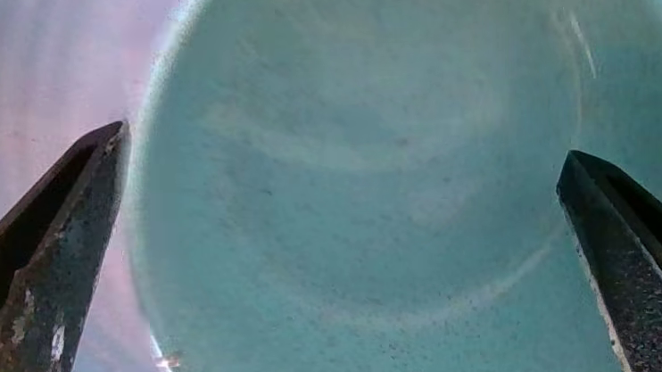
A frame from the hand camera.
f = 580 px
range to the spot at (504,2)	0.133 meters.
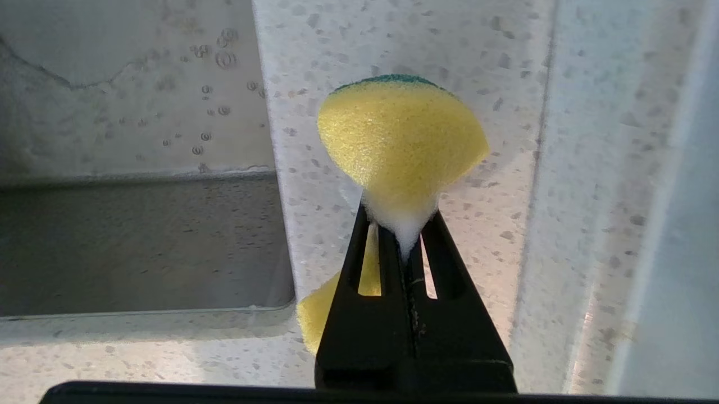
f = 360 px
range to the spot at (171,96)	0.313 meters.
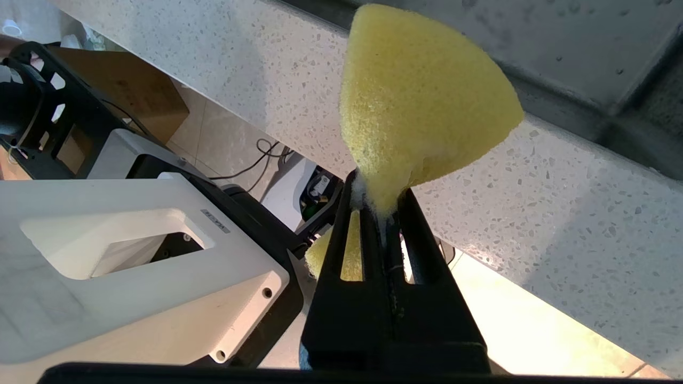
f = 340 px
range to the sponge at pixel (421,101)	0.107 meters.
